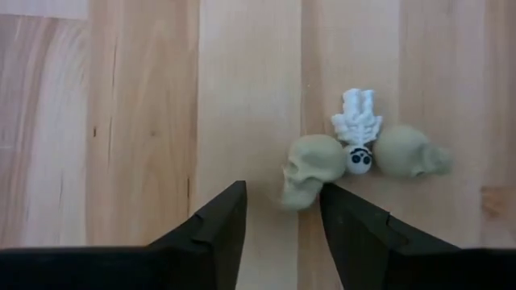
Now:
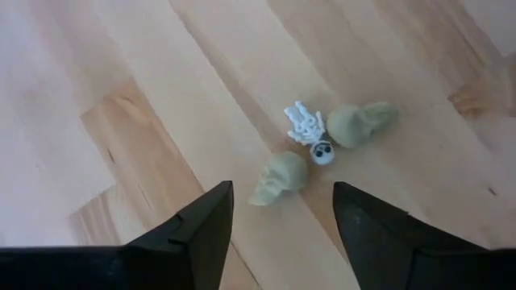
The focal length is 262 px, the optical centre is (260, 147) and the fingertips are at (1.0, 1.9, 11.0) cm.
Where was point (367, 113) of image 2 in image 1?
[431, 153]
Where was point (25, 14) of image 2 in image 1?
out of view
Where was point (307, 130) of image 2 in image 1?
[359, 126]
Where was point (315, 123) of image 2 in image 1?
[371, 125]
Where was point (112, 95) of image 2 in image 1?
out of view
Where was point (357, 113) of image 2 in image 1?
[424, 147]
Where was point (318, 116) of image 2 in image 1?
[379, 120]
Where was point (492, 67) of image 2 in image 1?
out of view
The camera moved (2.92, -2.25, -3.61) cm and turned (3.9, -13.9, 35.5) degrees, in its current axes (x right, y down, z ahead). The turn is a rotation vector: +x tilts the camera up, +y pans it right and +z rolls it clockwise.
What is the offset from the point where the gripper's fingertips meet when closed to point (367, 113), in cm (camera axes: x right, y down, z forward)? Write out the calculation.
Same point in image 1: (431, 153)
Lens distortion: small
Without the rotation = (431, 153) rotated by (-3.9, 13.9, -35.5) degrees = (503, 30)
Disparity in x = 503 − 367 = 136 px
Pixels from centre = 503 − 260 = 243 px
Depth = (focal length × move right − pixels from centre × move ahead) / disparity = (262 × 2.92 − 243 × (-3.61)) / 136 = (765.04 − (-877.23)) / 136 = 1642.27 / 136 = 12.1 cm
Right of the camera = (x − centre x) × depth / focal length = (367 − 260) × 12.1 / 262 = 4.9 cm
Down from the camera = (y − centre y) × depth / focal length = (113 − 147) × 12.1 / 262 = -1.6 cm
Offset = (right, down, depth) − fingertips = (4.9, -1.6, 12.1) − (1.0, 1.9, 11.0) = (3.9, -3.5, 1.1) cm
Is that point where the fingertips would close? no
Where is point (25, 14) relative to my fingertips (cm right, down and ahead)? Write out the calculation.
Same point in image 1: out of view, so can't triangulate
Depth by eye ≈ 17.1 cm
Right of the camera ≈ -15.5 cm
Down from the camera ≈ -8.8 cm
Offset = (right, down, depth) − fingertips = (-15.5, -8.8, 17.1) − (1.0, 1.9, 11.0) = (-16.5, -10.7, 6.1) cm
Is that point where the fingertips would close? no
